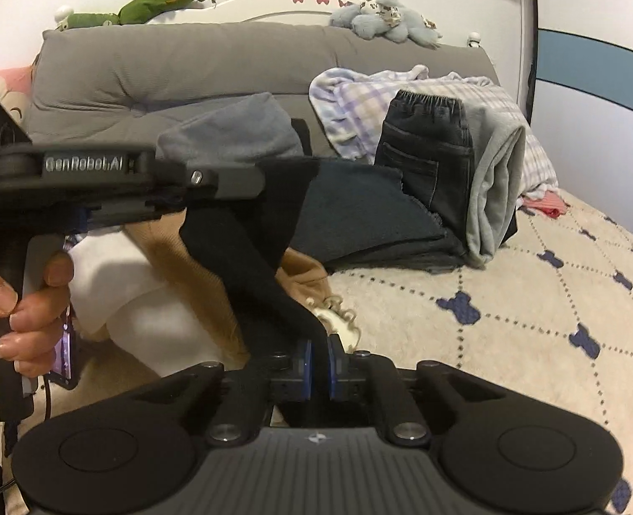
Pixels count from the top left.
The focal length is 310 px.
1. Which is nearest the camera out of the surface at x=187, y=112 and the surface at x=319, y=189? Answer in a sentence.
For the surface at x=187, y=112 versus the surface at x=319, y=189, closer to the camera is the surface at x=319, y=189.
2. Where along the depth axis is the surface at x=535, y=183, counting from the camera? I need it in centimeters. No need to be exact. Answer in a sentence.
Looking through the camera, the surface at x=535, y=183 is about 66 cm away.
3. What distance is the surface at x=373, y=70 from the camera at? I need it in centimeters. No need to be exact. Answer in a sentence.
From the viewpoint of this photo, the surface at x=373, y=70 is 65 cm away.
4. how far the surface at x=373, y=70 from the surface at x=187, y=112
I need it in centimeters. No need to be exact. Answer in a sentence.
The distance from the surface at x=373, y=70 to the surface at x=187, y=112 is 44 cm.
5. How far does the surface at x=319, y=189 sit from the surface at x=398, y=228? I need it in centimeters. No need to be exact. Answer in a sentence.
The distance separating the surface at x=398, y=228 and the surface at x=319, y=189 is roughly 12 cm.
